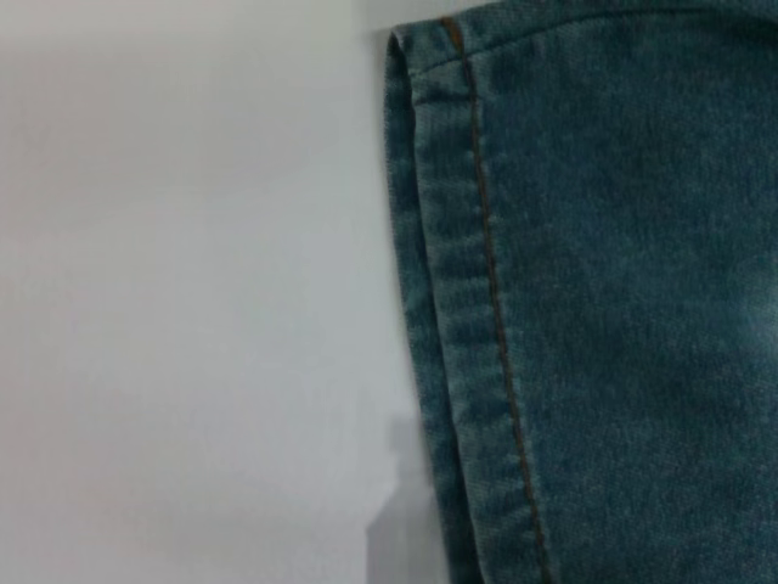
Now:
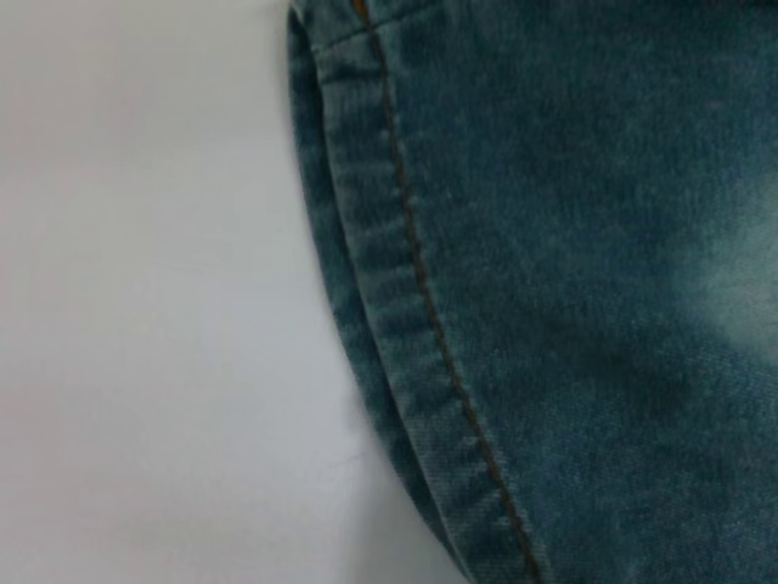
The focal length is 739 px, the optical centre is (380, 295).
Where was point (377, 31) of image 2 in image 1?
[470, 59]
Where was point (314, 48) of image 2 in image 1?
[411, 71]
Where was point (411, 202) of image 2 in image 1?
[490, 220]
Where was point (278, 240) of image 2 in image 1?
[361, 245]
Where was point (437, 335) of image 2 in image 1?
[501, 349]
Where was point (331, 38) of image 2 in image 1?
[427, 63]
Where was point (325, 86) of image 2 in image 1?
[418, 107]
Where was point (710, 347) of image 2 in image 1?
[772, 378]
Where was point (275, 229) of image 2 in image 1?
[359, 235]
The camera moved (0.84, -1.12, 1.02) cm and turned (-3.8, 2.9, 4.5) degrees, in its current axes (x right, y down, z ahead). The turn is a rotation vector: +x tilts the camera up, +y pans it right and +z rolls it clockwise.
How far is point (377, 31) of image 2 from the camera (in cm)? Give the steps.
Same point in image 1: (470, 59)
Lens distortion: small
Corrected for the turn = (470, 59) rotated by (3.8, -2.9, -4.5) degrees = (413, 0)
Disparity in x = 413 − 377 = 36 px
Pixels from centre = 413 − 380 = 33 px
Depth = (focal length × move right − pixels from centre × move ahead) ÷ disparity = (739 × 0.84 − 33 × 1.02) ÷ 36 = (620.76 − 33.66) ÷ 36 = 587.1 ÷ 36 = 16.3 cm
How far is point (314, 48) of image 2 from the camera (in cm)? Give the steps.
Same point in image 1: (411, 71)
Lens distortion: small
Corrected for the turn = (411, 71) rotated by (3.8, -2.9, -4.5) degrees = (354, 16)
Disparity in x = 354 − 314 = 40 px
Pixels from centre = 354 − 380 = -26 px
Depth = (focal length × move right − pixels from centre × move ahead) ÷ disparity = (739 × 0.84 − (-26) × 1.02) ÷ 40 = (620.76 − (-26.52)) ÷ 40 = 647.28 ÷ 40 = 16.2 cm
